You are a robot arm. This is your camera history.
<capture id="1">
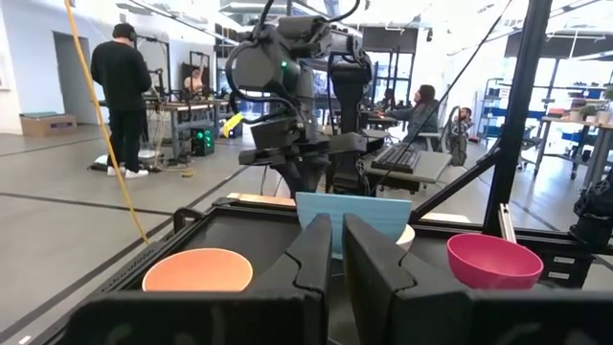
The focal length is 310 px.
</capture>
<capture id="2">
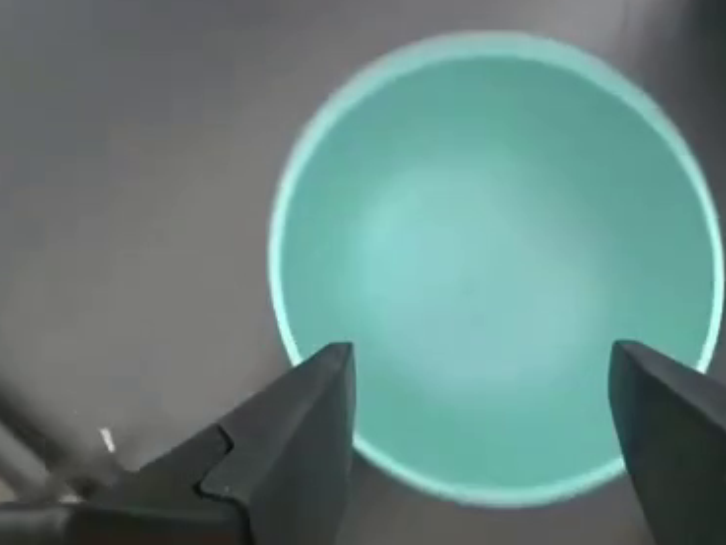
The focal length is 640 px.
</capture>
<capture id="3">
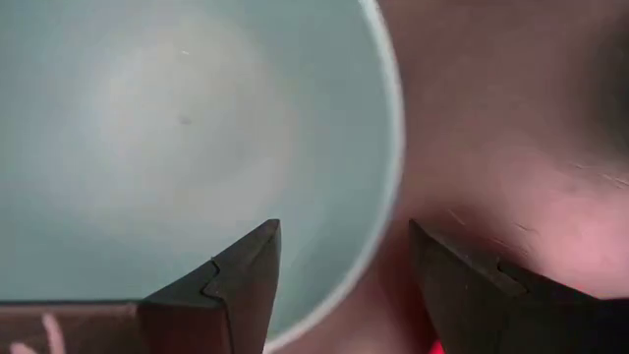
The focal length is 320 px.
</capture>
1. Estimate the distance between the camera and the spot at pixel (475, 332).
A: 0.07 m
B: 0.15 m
A
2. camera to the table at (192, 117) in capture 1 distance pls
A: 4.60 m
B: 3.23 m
A
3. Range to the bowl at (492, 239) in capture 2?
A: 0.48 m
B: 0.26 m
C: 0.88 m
B
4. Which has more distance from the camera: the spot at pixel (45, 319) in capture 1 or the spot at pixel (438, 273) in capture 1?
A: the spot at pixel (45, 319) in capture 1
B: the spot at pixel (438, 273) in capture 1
A
